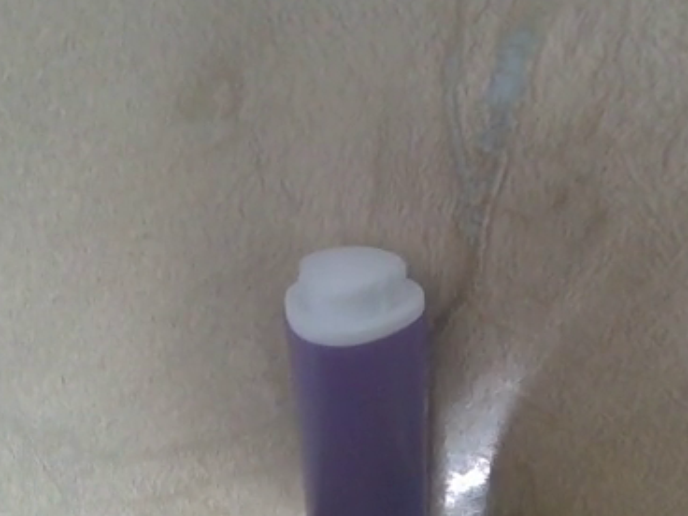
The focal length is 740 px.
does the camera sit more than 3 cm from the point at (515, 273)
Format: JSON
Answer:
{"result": true}
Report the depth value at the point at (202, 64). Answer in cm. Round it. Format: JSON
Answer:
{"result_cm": 8}
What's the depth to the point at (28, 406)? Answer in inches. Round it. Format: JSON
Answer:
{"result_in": 5}
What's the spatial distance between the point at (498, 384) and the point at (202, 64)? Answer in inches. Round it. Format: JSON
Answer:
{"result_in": 2}
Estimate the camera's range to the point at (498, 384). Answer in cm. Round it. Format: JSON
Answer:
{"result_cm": 9}
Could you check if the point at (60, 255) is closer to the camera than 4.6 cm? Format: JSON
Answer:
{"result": false}
